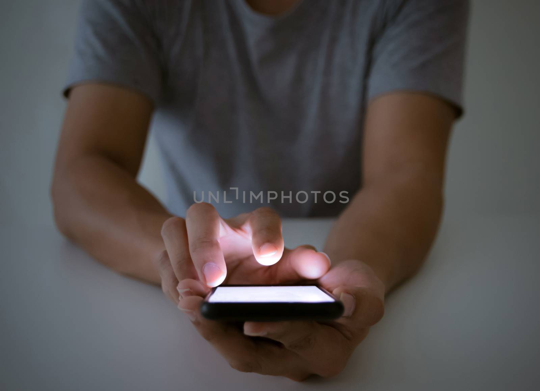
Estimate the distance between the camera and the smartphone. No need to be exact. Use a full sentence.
Along the camera's viewing axis, the smartphone is 26 centimetres out.
